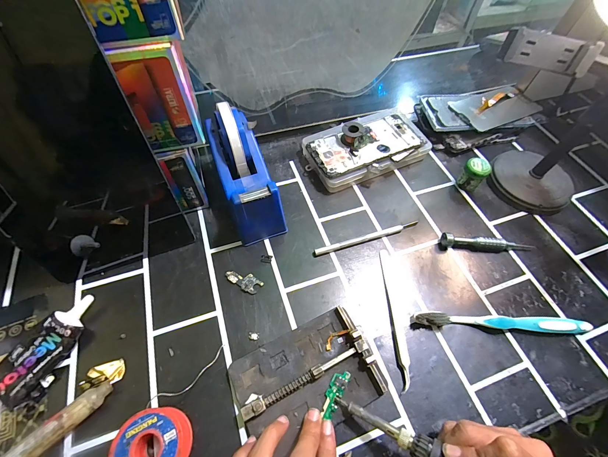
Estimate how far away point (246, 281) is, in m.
0.32
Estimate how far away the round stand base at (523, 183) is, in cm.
40.0
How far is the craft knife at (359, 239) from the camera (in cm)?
35.4
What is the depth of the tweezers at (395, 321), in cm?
30.7
